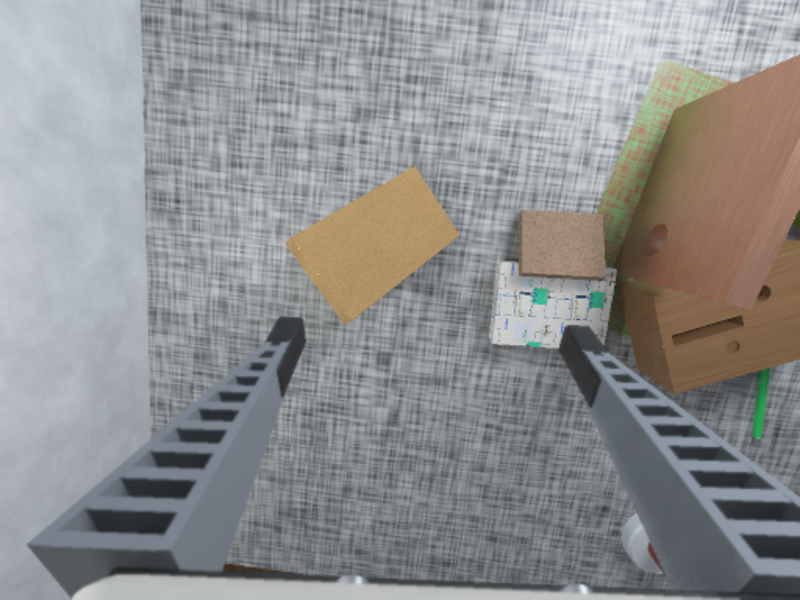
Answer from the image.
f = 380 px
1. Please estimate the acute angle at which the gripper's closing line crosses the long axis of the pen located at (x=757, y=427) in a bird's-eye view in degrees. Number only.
85
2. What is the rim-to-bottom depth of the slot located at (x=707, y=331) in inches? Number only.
0.9
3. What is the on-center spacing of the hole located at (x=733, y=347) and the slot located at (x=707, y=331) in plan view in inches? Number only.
1.3
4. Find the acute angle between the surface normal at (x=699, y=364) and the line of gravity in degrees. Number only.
0
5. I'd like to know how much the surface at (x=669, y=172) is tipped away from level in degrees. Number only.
90
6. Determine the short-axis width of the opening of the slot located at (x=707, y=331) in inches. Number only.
0.5
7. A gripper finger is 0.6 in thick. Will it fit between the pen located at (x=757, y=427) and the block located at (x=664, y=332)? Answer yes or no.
Yes.
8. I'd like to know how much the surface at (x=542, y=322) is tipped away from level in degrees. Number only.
0
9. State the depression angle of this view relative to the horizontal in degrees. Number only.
78
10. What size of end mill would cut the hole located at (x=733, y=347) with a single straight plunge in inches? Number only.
0.6
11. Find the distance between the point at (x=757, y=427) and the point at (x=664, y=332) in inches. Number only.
9.2
